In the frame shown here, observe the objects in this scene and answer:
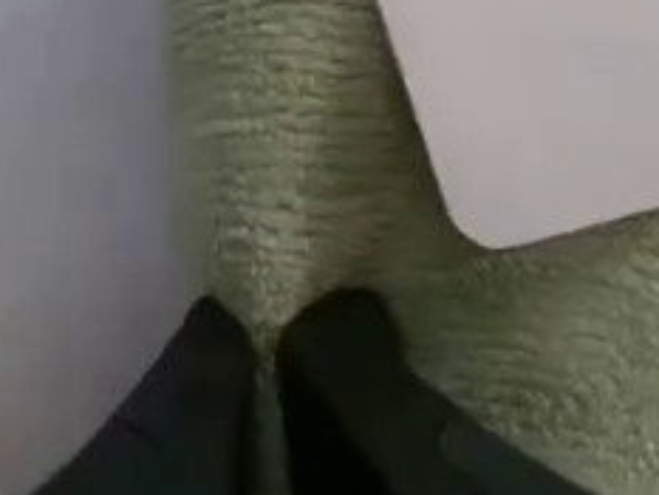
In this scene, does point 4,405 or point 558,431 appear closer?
point 4,405

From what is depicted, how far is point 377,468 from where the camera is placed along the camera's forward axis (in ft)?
0.227

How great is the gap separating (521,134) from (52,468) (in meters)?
0.063

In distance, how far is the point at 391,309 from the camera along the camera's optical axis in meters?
0.113

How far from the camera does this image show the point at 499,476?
6.9 centimetres

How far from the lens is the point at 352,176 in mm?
108

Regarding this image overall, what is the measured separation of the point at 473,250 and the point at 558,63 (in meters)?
0.024

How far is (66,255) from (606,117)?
0.064m

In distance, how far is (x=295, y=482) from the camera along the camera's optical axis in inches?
3.65

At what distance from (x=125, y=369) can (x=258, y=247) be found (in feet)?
0.067

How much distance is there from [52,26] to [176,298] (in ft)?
0.107

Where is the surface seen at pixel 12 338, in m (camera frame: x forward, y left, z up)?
(0.089, 0.032, -0.009)

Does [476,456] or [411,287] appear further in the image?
[411,287]

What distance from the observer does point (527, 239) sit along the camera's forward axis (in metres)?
0.109

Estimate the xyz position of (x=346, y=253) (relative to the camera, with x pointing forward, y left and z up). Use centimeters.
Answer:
(10.9, -0.2, -0.1)

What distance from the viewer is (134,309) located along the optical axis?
0.097 m

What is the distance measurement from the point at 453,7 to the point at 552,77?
1.4 centimetres

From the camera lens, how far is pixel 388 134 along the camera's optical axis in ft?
0.357

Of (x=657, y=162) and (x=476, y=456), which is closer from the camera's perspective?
(x=476, y=456)

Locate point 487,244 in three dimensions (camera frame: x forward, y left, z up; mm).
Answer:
(108, -17, 1)

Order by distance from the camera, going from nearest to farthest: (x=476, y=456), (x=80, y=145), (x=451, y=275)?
(x=476, y=456) < (x=80, y=145) < (x=451, y=275)

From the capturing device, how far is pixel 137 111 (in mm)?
102

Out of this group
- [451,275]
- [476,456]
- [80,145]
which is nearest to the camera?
[476,456]
